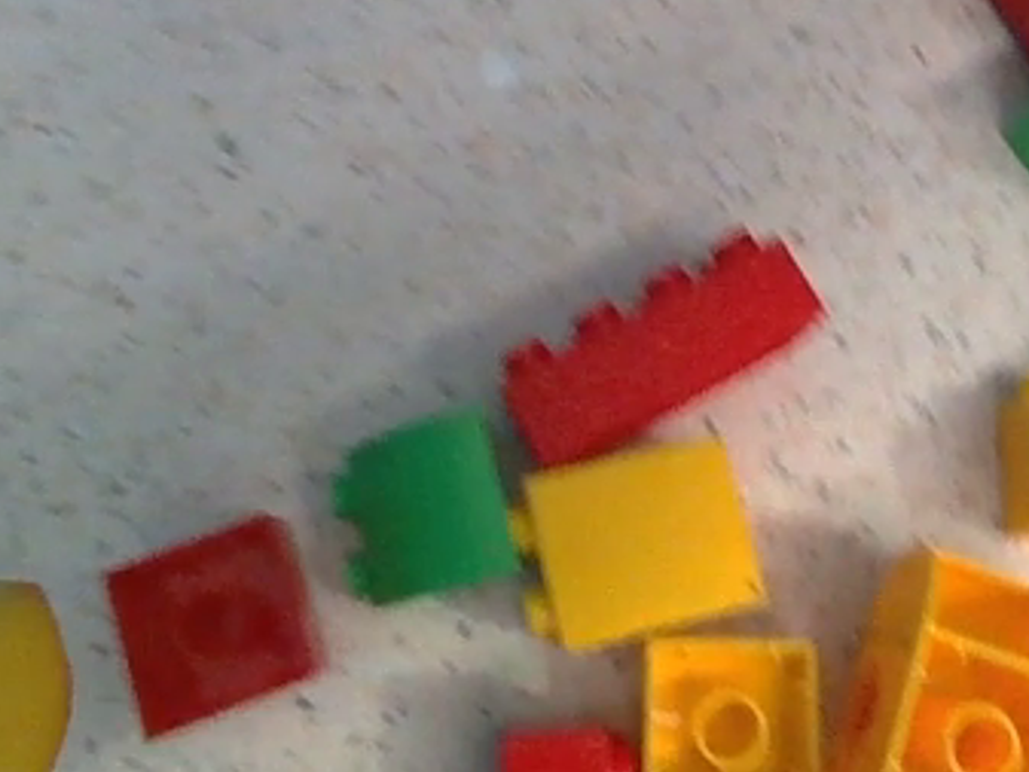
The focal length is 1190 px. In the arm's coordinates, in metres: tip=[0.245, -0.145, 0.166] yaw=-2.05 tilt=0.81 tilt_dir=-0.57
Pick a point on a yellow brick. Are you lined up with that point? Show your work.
Yellow brick: at (636, 538)
Spot straight below the gripper: (583, 639)
Gap right in the picture ≈ 0.010 m
Gap up in the picture ≈ 0.018 m
Picture right, in the arm's axes = (cos(yaw), sin(yaw)) = (cos(-2.05), sin(-2.05)) = (-0.461, -0.887)
Picture up, in the arm's axes = (-sin(yaw), cos(yaw)) = (0.887, -0.461)
Move = gap right * picture right + gap up * picture up = 0.010 * (-0.461, -0.887) + 0.018 * (0.887, -0.461) = (0.011, -0.017) m
New position = tip + move = (0.245, -0.145) + (0.011, -0.017) = (0.256, -0.162) m
Length of the move = sqrt(0.011^2 + (-0.017)^2) = 0.02025 m
Lined up (within 0.02 m)? 0.02025 >= 0.02, so no
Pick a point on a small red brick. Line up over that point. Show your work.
Small red brick: at (212, 624)
Spot straight below the gripper: (583, 639)
Gap right in the picture ≈ -0.068 m
Gap up in the picture ≈ 0.002 m
Picture right, in the arm's axes = (cos(yaw), sin(yaw)) = (cos(-2.05), sin(-2.05)) = (-0.461, -0.887)
Picture up, in the arm's axes = (-sin(yaw), cos(yaw)) = (0.887, -0.461)
Move = gap right * picture right + gap up * picture up = -0.068 * (-0.461, -0.887) + 0.002 * (0.887, -0.461) = (0.033, 0.059) m
New position = tip + move = (0.245, -0.145) + (0.033, 0.059) = (0.278, -0.086) m
Length of the move = sqrt(0.033^2 + 0.059^2) = 0.068 m
Lined up to begin with (within 0.02 m)? 0.068 >= 0.02, so no
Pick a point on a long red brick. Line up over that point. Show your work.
Long red brick: at (661, 346)
Spot straight below the gripper: (583, 639)
Gap right in the picture ≈ 0.015 m
Gap up in the picture ≈ 0.054 m
Picture right, in the arm's axes = (cos(yaw), sin(yaw)) = (cos(-2.05), sin(-2.05)) = (-0.461, -0.887)
Picture up, in the arm's axes = (-sin(yaw), cos(yaw)) = (0.887, -0.461)
Move = gap right * picture right + gap up * picture up = 0.015 * (-0.461, -0.887) + 0.054 * (0.887, -0.461) = (0.041, -0.038) m
New position = tip + move = (0.245, -0.145) + (0.041, -0.038) = (0.286, -0.183) m
Length of the move = sqrt(0.041^2 + (-0.038)^2) = 0.056 m
Lined up to begin with (within 0.02 m)? 0.056 >= 0.02, so no
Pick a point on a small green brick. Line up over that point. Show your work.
Small green brick: at (422, 505)
Spot straight below the gripper: (583, 639)
Gap right in the picture ≈ -0.030 m
Gap up in the picture ≈ 0.023 m
Picture right, in the arm's axes = (cos(yaw), sin(yaw)) = (cos(-2.05), sin(-2.05)) = (-0.461, -0.887)
Picture up, in the arm's axes = (-sin(yaw), cos(yaw)) = (0.887, -0.461)
Move = gap right * picture right + gap up * picture up = -0.030 * (-0.461, -0.887) + 0.023 * (0.887, -0.461) = (0.034, 0.016) m
New position = tip + move = (0.245, -0.145) + (0.034, 0.016) = (0.279, -0.129) m
Length of the move = sqrt(0.034^2 + 0.016^2) = 0.038 m
Lined up to begin with (within 0.02 m)? 0.038 >= 0.02, so no
